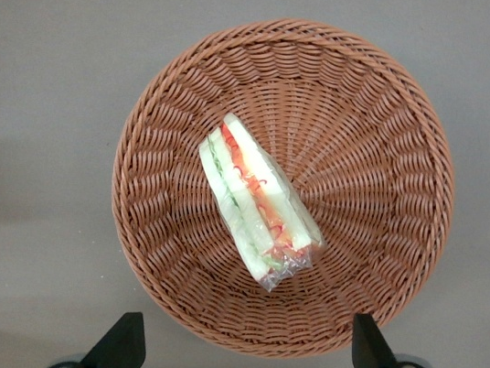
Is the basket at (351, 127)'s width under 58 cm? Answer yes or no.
Yes
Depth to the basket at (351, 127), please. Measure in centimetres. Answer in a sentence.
The distance between the lens and the basket at (351, 127) is 33.0 cm.
